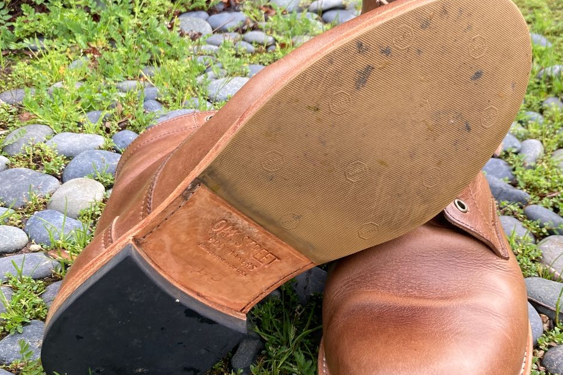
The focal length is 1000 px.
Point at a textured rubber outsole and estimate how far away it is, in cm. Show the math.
Position in the image: (301, 187)
Endpoints: (49, 373), (518, 12)
Size in pixels = sqrt((518 - 49)**2 + (373 - 12)**2) = 592 px
Physical size ~ 27.9 cm
Distance from the camera = focal length * physical size / size in pixels = 1000 * 27.9 / 592 = 47.1 cm
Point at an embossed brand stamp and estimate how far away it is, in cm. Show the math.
Position in the image: (236, 246)
Endpoints: (207, 232), (269, 265)
Size in pixels = sqrt((269 - 207)**2 + (265 - 232)**2) = 70 px
Physical size ~ 3.4 cm
Distance from the camera = focal length * physical size / size in pixels = 1000 * 3.4 / 70 = 48.6 cm
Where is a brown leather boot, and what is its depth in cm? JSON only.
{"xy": [425, 318], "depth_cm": 49.8}
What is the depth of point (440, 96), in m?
0.470
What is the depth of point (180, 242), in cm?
47.5
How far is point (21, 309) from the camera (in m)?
0.577
